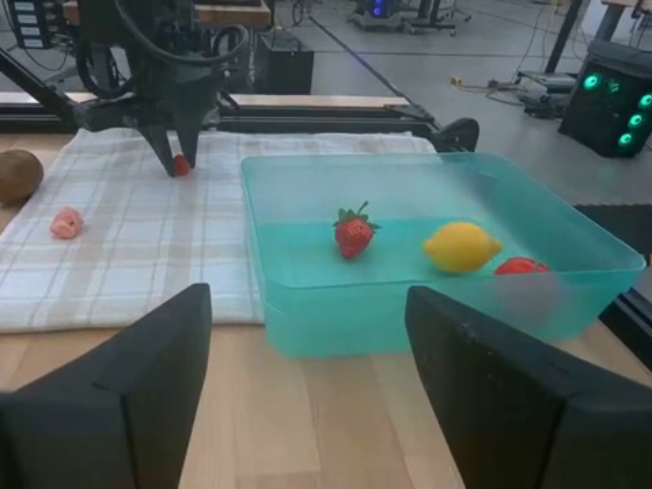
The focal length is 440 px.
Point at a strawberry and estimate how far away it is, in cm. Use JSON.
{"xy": [353, 230], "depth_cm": 38.0}
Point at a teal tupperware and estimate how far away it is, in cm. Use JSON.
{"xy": [333, 299], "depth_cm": 26.1}
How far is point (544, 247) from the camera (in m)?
0.378
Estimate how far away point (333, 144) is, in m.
0.597
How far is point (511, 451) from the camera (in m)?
0.068
